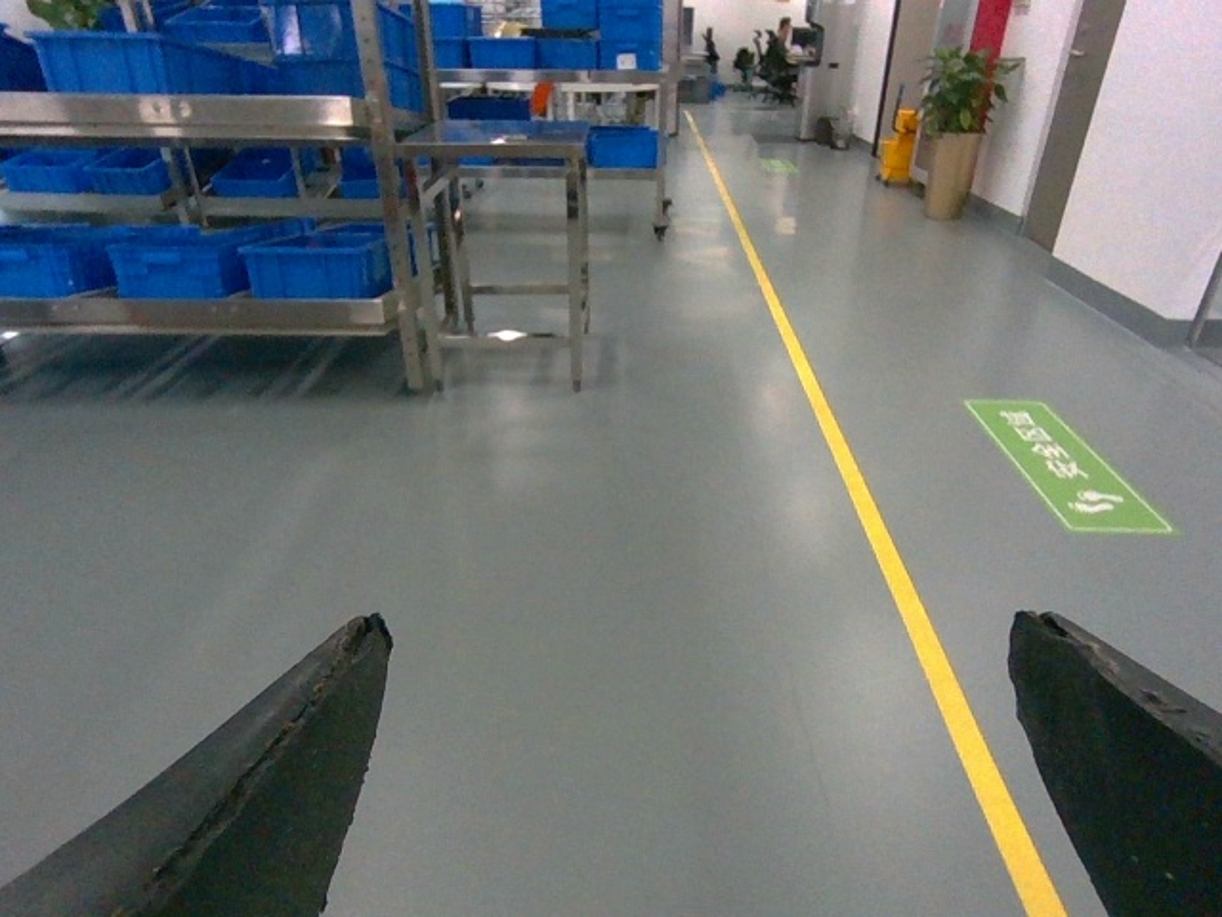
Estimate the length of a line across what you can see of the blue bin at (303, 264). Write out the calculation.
Real span: about 40.4 cm
Opposite edges: (247, 266), (388, 263)
Span in the image = sqrt((388 - 247)^2 + (266 - 263)^2) = 141 px
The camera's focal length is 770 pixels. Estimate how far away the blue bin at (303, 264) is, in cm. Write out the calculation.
Distance from the camera = focal length * real span / span in the image = 770 * 40.4 / 141 = 220.6 cm
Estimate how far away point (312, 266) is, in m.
2.219
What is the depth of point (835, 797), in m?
1.234
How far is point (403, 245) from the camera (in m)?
2.303
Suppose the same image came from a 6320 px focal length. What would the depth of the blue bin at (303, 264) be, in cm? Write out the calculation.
Distance from the camera = focal length * real span / span in the image = 6320 * 40.4 / 141 = 1810.8 cm
